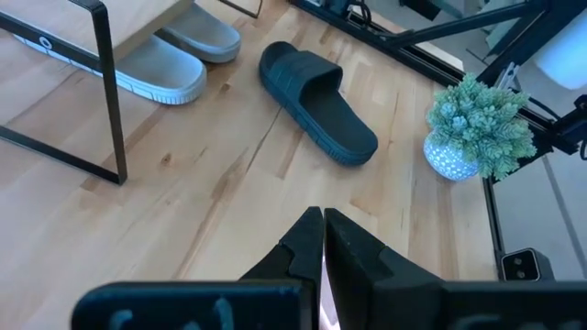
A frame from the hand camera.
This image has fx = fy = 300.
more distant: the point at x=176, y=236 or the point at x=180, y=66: the point at x=180, y=66
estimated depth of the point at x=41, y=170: 277 mm
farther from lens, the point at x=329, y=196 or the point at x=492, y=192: the point at x=492, y=192
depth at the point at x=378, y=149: 465 mm
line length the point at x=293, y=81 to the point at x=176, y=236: 248 mm
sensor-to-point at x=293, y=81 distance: 408 mm
